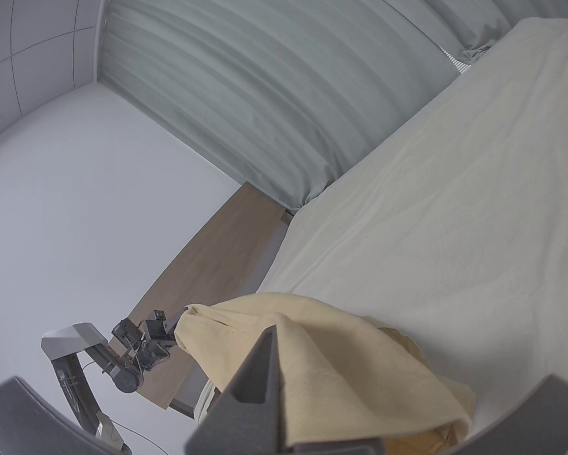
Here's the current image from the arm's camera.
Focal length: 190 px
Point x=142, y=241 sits 38.8 inches from the camera.
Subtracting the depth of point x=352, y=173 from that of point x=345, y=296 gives -23.0 inches.
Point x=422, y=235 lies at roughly 14.3 inches from the camera.
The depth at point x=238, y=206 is 53.9 inches.
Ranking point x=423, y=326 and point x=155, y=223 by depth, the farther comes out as point x=155, y=223.
